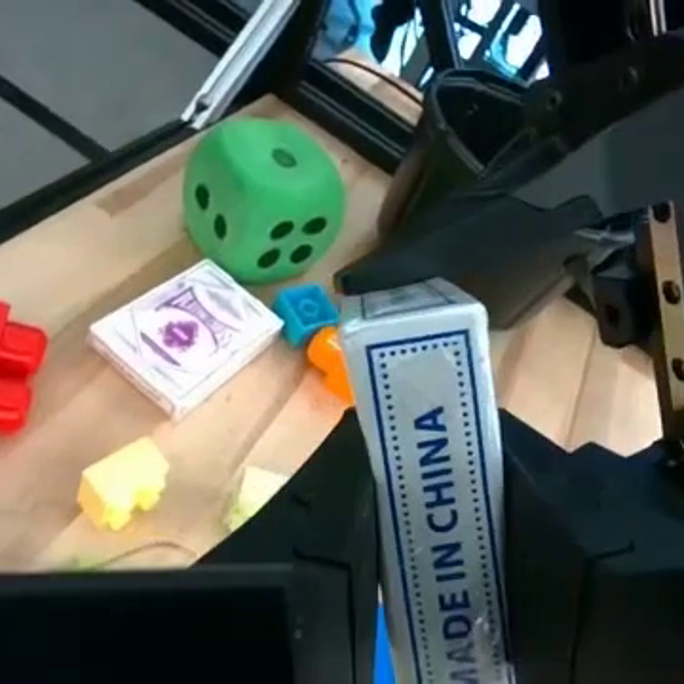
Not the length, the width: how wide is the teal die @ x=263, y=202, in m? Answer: Probably around 0.105m.
